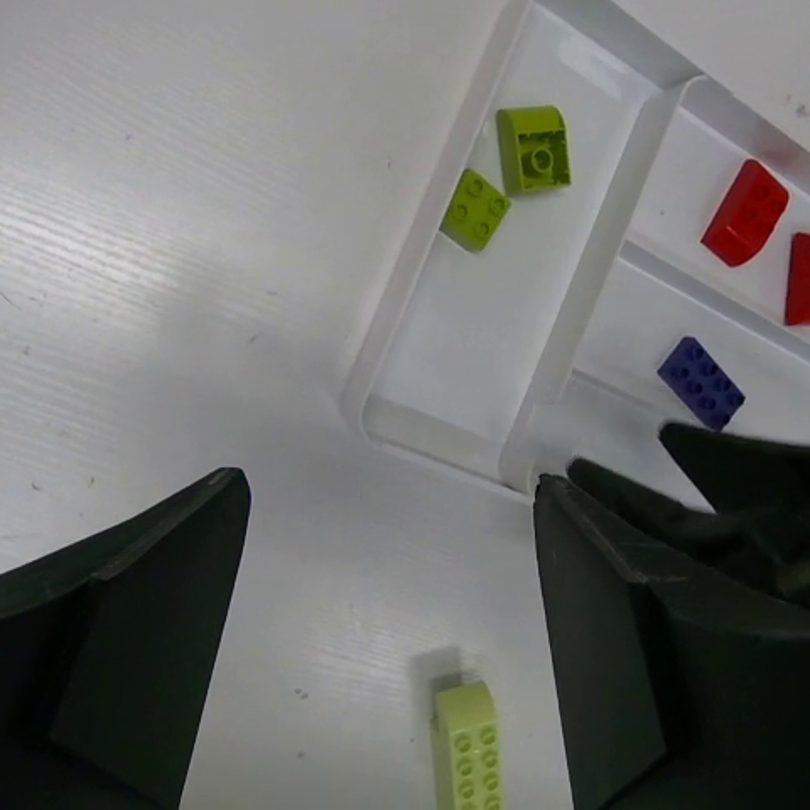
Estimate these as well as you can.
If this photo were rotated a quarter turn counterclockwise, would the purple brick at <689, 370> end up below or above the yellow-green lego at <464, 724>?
Above
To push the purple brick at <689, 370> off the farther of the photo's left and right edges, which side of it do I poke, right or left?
Right
